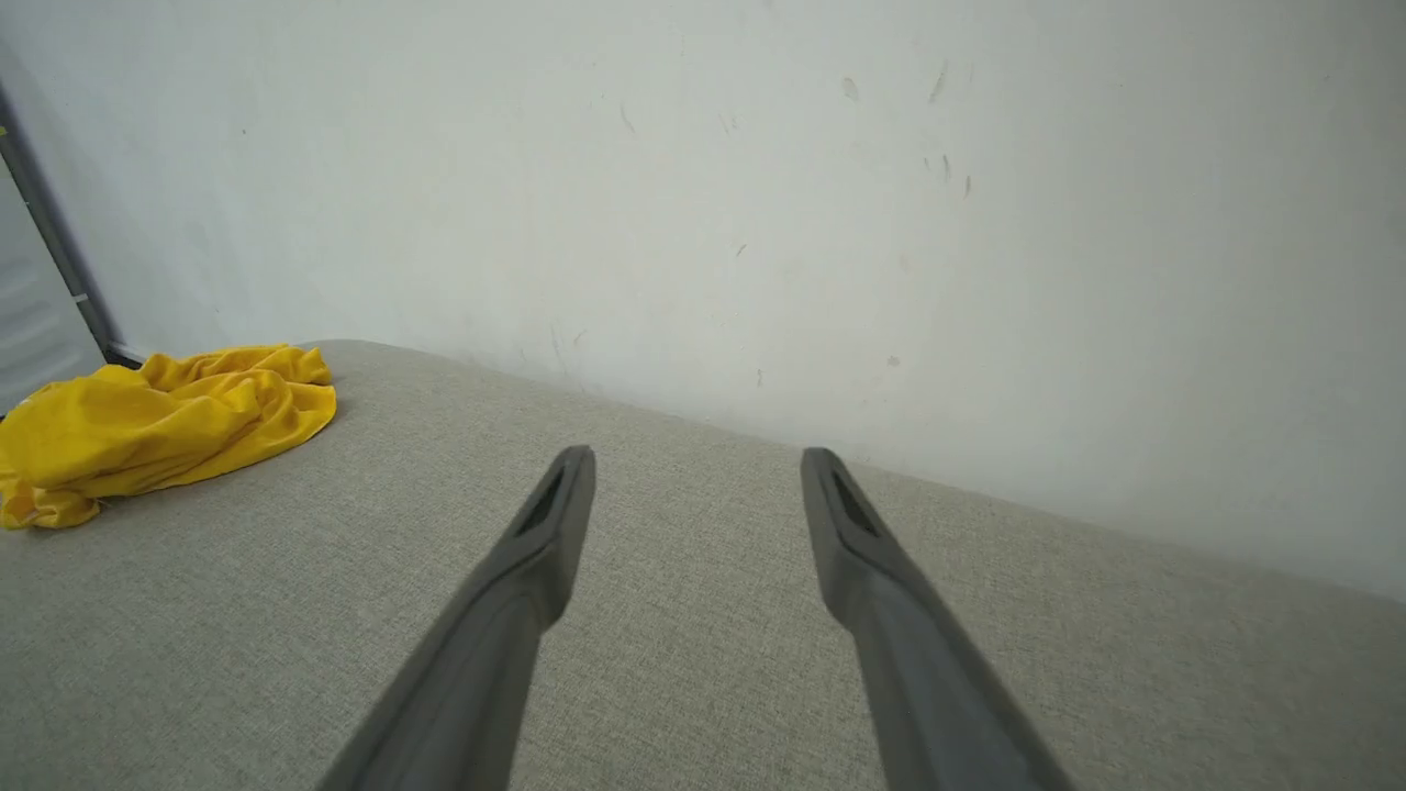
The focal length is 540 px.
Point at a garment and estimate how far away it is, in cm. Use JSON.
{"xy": [153, 422], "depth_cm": 33.3}
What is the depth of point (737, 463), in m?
0.407
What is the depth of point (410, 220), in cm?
68.0
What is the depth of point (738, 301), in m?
0.529
